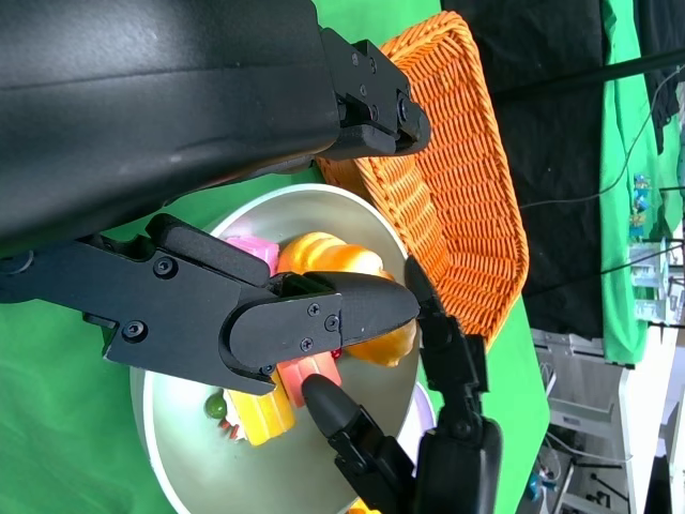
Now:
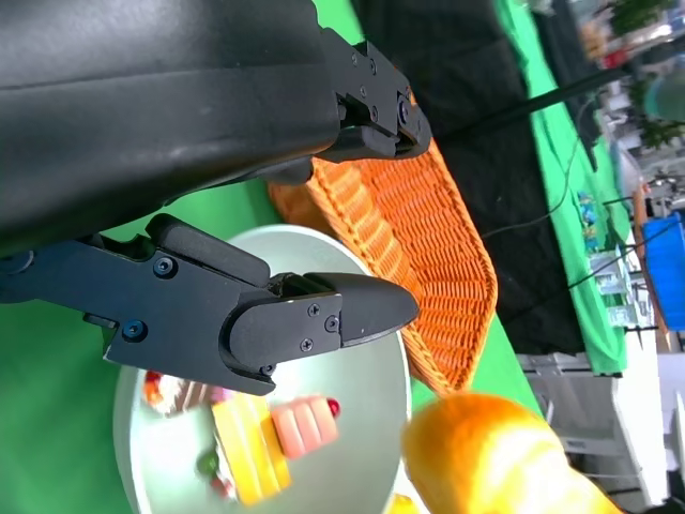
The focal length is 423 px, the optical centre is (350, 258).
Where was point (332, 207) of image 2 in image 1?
[372, 170]
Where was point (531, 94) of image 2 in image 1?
[610, 60]
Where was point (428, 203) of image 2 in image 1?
[473, 173]
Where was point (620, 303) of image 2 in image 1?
[651, 297]
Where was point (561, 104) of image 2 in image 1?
[640, 76]
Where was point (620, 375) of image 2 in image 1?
[632, 367]
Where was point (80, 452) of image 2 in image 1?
[100, 378]
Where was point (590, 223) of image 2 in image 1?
[640, 209]
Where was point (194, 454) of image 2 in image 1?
[204, 393]
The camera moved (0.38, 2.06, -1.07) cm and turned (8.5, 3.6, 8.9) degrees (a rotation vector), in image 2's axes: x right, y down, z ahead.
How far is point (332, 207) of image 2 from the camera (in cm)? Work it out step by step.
Same point in image 1: (372, 170)
Lens distortion: small
Without the rotation = (372, 170) rotated by (-8.5, -3.6, -8.9) degrees = (337, 234)
Shift in y = 234 - 207 = 27 px
Pixels from centre = 234 - 258 = -24 px
Depth = (focal length * move down - pixels from centre * move ahead) / shift = (423 * 2.06 - (-24) * (-1.07)) / 27 = (871.38 - 25.68) / 27 = 845.7 / 27 = 31.3 cm
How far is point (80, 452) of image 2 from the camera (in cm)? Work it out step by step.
Same point in image 1: (100, 378)
Lens distortion: small
Without the rotation = (100, 378) rotated by (-8.5, -3.6, -8.9) degrees = (74, 500)
Shift in y = 500 - 452 = 48 px
Pixels from centre = 500 - 258 = 242 px
Depth = (focal length * move down - pixels from centre * move ahead) / shift = (423 * 2.06 - 242 * (-1.07)) / 48 = (871.38 - (-258.94)) / 48 = 1130.32 / 48 = 23.5 cm
